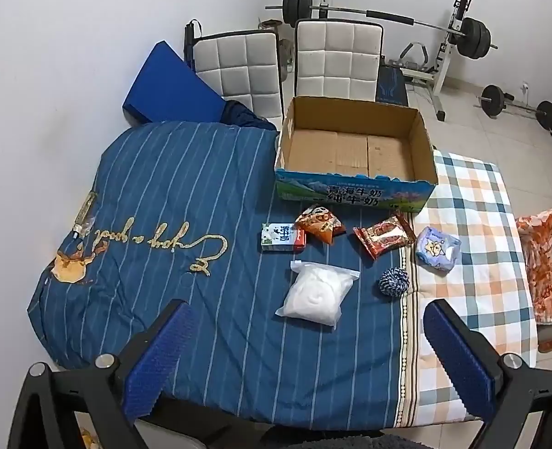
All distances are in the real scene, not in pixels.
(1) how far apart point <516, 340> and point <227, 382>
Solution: Roughly 59.8 centimetres.
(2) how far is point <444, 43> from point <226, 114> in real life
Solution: It's about 175.4 centimetres.
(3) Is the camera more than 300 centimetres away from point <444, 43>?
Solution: No
